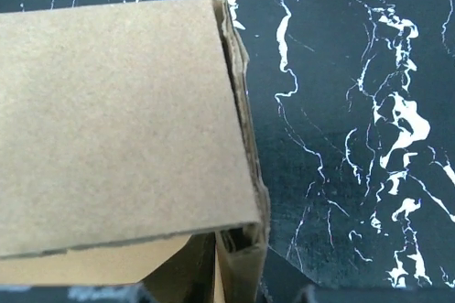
From the end effector fingertips to the cardboard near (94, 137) it is 8.4 cm.
